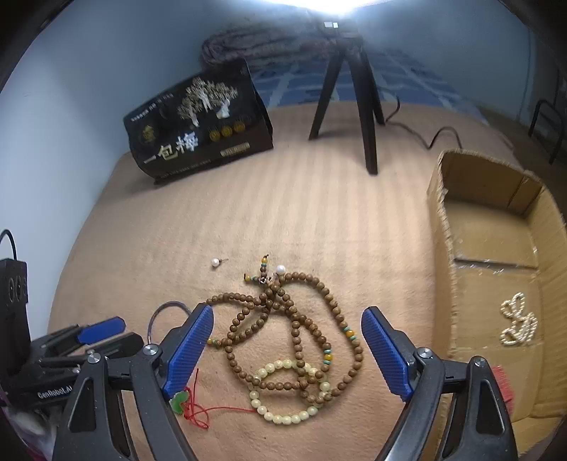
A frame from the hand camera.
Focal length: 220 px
From where the picture was taken, the spot at pixel (198,244) is about 0.246 m away.
The straight-line distance between the spot at pixel (202,259) and the spot at pixel (376,333) is 0.199 m.
The depth of the spot at pixel (332,219) is 0.221 m.
The z-distance from the camera to the spot at pixel (202,259) is 0.234 m.
The Euclidean distance from the spot at pixel (243,295) to the spot at pixel (261,412) measures 0.105 m.
The distance from the camera to the spot at pixel (376,333) is 0.093 m.
